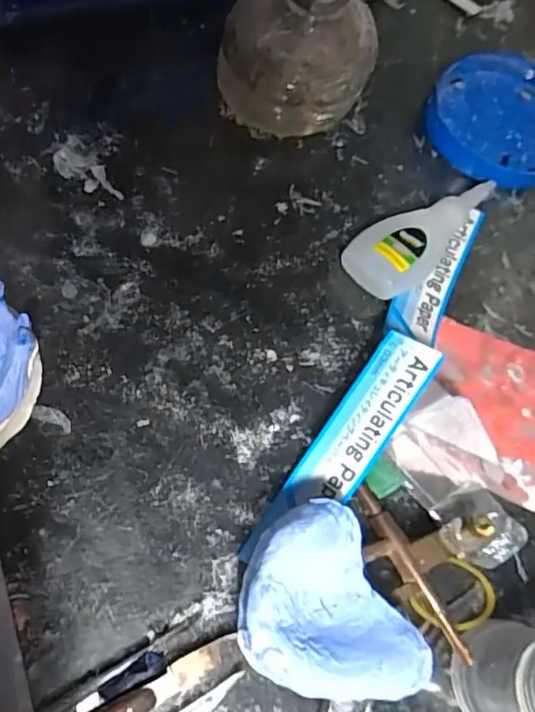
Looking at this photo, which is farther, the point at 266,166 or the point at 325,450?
the point at 266,166

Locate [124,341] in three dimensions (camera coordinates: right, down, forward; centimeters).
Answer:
(-6.8, -0.7, 26.4)

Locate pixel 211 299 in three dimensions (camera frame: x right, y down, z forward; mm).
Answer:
(-30, -27, 284)

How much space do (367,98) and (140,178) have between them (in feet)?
0.444

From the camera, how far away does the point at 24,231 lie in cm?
26.9

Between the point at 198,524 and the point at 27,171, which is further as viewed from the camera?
the point at 27,171

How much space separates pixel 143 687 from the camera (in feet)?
0.701

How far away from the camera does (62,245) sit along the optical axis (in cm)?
27.2

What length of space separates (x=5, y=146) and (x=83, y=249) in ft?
0.243

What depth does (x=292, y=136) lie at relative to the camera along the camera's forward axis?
1.074ft

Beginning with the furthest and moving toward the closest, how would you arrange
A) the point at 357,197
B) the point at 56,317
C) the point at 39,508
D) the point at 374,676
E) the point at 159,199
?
the point at 357,197 > the point at 159,199 > the point at 56,317 > the point at 39,508 > the point at 374,676

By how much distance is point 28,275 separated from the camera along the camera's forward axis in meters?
0.262

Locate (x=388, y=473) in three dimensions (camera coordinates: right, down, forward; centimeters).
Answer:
(4.6, 4.9, 26.5)

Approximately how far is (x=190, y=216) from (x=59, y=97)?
0.334 feet

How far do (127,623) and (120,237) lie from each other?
17.5cm

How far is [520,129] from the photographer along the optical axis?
370 mm

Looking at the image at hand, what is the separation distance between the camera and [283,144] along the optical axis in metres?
0.328

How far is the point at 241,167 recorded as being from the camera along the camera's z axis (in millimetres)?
315

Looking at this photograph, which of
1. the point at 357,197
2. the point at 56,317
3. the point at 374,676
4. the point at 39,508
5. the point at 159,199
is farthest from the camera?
the point at 357,197

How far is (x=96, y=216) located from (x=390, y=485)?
0.183 m

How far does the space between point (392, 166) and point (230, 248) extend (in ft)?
0.336
